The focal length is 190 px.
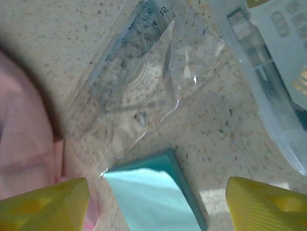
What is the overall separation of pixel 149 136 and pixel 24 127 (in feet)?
0.44

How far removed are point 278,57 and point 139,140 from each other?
120 millimetres

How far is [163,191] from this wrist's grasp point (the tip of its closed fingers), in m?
0.07

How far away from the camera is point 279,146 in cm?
12.0

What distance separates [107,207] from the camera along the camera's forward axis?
21.4 centimetres

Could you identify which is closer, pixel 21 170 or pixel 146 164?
pixel 146 164

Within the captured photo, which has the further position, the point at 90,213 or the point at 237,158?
the point at 90,213

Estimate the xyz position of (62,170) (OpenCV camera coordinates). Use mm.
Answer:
(-117, 68, 238)

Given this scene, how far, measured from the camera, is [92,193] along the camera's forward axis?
0.22 m

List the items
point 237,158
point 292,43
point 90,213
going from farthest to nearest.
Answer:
point 90,213, point 237,158, point 292,43

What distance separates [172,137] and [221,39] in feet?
0.26

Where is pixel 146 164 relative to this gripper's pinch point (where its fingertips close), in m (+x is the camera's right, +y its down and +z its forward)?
(-0.008, 0.004, 0.061)

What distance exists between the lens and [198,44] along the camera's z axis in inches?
5.08

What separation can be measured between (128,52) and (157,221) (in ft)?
0.50

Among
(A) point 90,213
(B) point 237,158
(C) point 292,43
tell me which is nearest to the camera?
(C) point 292,43

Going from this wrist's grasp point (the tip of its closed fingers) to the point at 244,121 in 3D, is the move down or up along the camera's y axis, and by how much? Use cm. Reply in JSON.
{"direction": "up", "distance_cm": 3.2}

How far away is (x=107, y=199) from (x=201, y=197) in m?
0.11

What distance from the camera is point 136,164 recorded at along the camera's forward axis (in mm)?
162

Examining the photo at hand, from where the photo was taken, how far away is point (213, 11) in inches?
4.73

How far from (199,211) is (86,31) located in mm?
187

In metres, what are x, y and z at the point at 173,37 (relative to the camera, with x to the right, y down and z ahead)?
(0.014, -0.058, 0.136)

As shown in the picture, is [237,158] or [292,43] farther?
[237,158]

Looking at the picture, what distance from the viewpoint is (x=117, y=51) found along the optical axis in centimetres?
16.0

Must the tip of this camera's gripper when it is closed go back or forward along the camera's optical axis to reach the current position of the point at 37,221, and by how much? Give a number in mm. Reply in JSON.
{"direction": "back", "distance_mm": 36}

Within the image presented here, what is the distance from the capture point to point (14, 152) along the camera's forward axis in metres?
0.19

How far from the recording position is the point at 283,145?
0.390 ft

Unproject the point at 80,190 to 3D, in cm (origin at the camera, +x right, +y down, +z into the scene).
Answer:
(-3.4, 3.3, 8.5)
